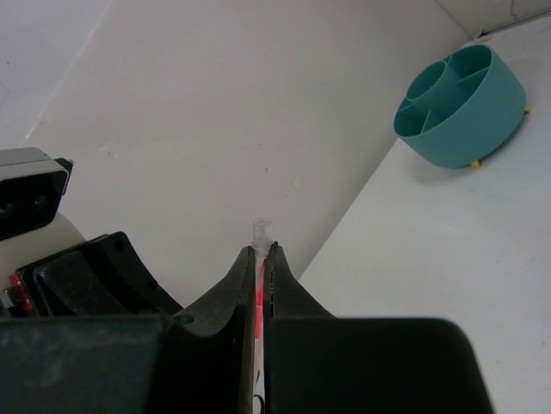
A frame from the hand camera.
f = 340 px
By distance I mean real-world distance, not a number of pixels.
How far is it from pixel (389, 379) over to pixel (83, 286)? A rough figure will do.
0.18 metres.
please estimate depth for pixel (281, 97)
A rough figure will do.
0.63 metres.
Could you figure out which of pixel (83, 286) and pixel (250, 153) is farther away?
Pixel (250, 153).
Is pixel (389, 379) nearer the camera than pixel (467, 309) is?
Yes.
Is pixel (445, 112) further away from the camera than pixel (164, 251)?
No.
